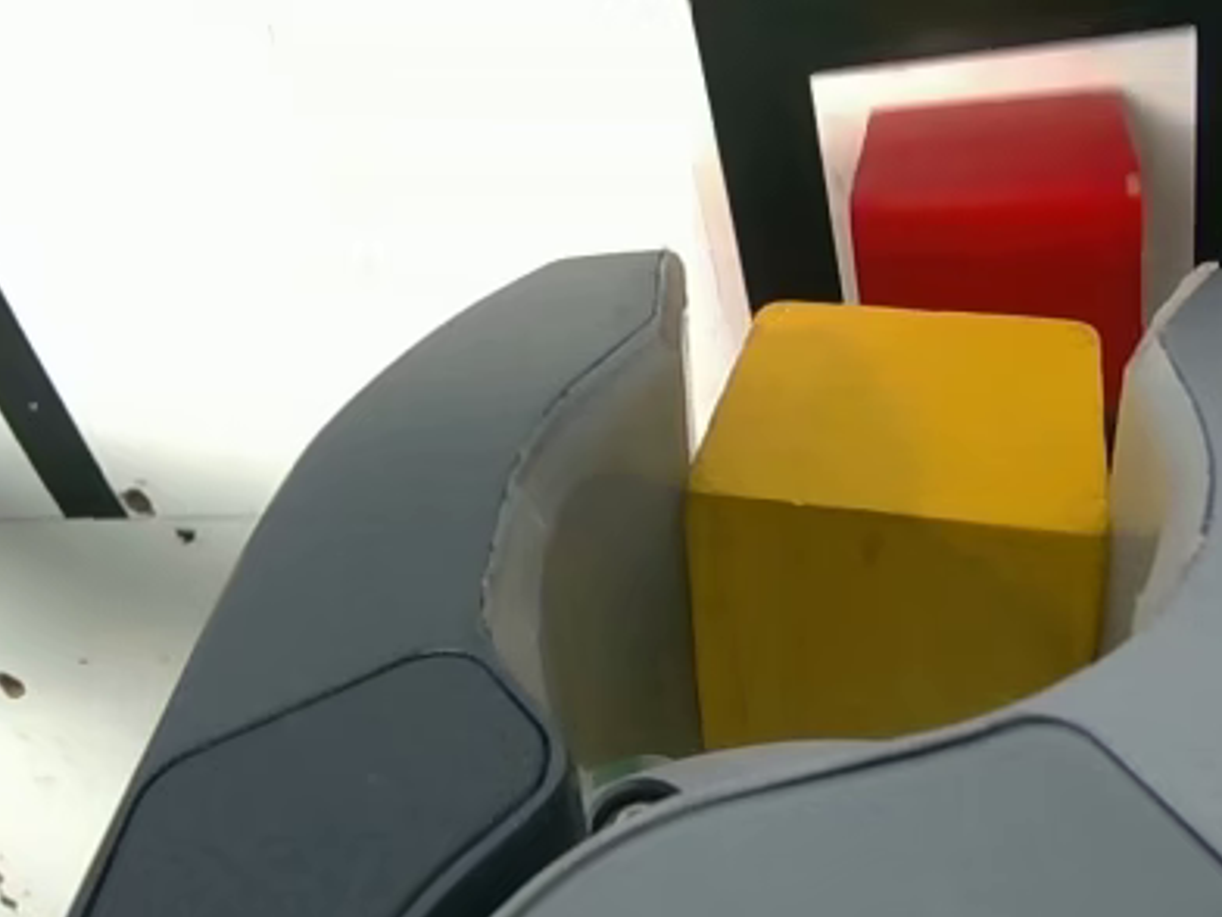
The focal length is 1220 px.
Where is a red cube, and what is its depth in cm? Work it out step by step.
Pixel: (992, 204)
Edges: (855, 255), (1139, 255)
Apparent size = 1139 − 855 = 284 px
Physical size ≈ 3.9 cm
Distance = focal length × physical size ÷ apparent size = 1220 × 3.9 ÷ 284 = 16.8 cm
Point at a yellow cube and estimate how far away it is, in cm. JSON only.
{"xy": [896, 497], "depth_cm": 11.1}
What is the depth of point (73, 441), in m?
0.295
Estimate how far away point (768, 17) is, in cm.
20.2
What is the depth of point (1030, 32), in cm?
19.5
